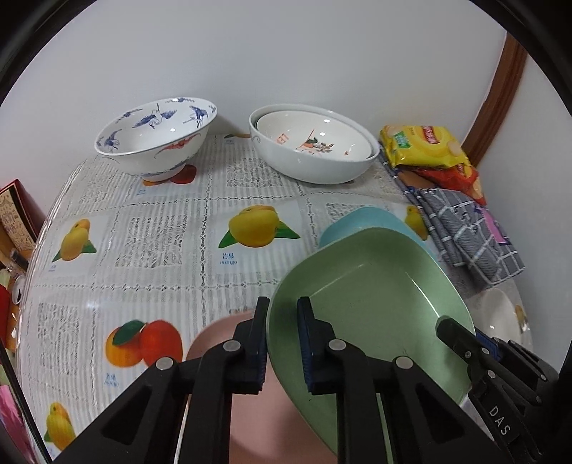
Could you estimate how far the tablecloth near (161, 228) is from the camera? Roughly is fine.
Its depth is about 22 centimeters.
How much distance separates the camera from the spot at (290, 112)? Roughly is fine.
Approximately 33 centimeters.
what depth is the spot at (336, 276) at
Roughly is fine.
The camera is 15 centimeters from the spot at (336, 276).
Which one is more in the foreground, the spot at (397, 326) or the spot at (262, 244)?
The spot at (397, 326), it seems.
Please report the distance between the lens and the spot at (291, 367). Roughly is fine.
Somewhere near 11 centimeters.
